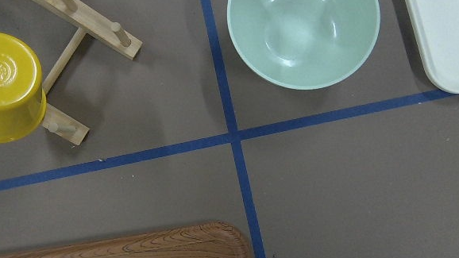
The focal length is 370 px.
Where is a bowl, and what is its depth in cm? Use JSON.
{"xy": [302, 9], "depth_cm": 36.6}
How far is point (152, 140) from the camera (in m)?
0.375
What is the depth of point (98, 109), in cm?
37.8
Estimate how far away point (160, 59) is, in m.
0.381
